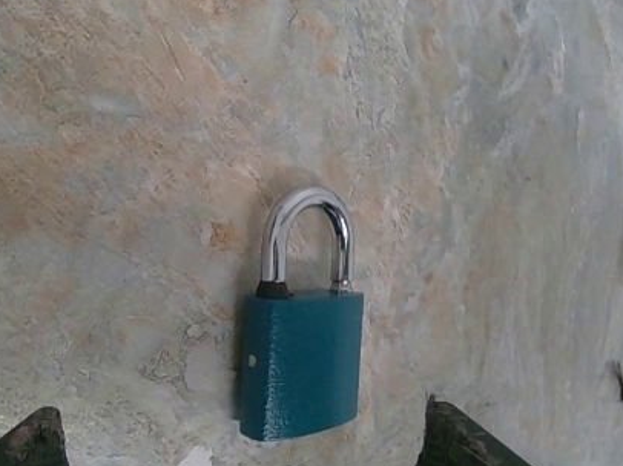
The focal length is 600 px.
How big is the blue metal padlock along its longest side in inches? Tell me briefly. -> Around 2.4 in, longest side.
